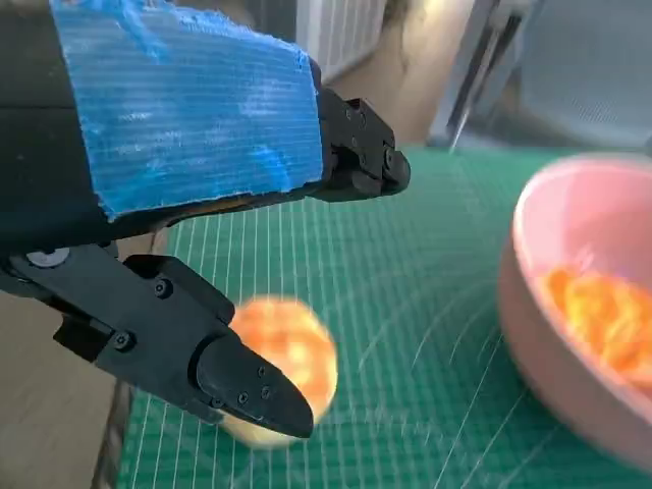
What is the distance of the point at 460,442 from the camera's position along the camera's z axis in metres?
0.228

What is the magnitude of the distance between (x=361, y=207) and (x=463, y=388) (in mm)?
167

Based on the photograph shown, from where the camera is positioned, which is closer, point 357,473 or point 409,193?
point 357,473

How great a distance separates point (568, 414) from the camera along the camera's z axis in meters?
0.197

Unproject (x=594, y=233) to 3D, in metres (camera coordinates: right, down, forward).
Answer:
(0.203, -0.010, 0.297)

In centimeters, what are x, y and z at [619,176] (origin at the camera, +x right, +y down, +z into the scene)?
(20.6, -4.9, 27.5)

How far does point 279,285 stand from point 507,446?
6.83 inches

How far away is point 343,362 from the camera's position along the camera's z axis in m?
0.253

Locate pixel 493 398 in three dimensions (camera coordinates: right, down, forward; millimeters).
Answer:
(105, 94, 247)

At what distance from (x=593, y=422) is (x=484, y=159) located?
29.1 cm

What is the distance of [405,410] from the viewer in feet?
0.779

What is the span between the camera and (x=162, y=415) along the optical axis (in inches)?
8.73

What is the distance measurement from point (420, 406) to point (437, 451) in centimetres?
2.6

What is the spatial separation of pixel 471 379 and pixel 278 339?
13.3cm

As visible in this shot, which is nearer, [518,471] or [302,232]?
[518,471]

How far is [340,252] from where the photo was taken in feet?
1.023

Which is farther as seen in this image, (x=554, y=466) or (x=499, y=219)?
(x=499, y=219)

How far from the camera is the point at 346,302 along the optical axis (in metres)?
0.283

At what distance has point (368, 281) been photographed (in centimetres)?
29.6

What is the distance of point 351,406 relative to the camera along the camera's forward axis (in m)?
0.236

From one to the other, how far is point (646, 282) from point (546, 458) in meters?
0.158
